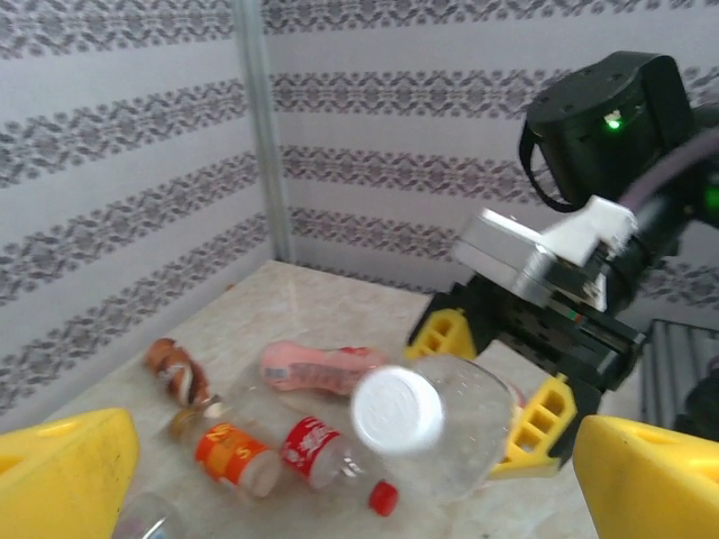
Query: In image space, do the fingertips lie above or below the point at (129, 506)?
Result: Above.
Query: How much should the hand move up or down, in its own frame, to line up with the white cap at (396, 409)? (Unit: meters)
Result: 0.040 m down.
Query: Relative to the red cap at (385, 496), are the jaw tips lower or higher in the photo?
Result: Higher.
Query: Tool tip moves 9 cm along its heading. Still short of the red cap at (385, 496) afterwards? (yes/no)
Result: Yes.
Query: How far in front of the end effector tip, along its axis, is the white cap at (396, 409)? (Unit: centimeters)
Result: About 5.0 cm.
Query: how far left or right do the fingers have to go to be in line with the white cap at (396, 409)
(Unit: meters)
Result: 0.014 m right.
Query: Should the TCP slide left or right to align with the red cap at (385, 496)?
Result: Right.
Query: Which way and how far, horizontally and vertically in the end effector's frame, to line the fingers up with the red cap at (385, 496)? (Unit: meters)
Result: 0.031 m right, 0.313 m down.
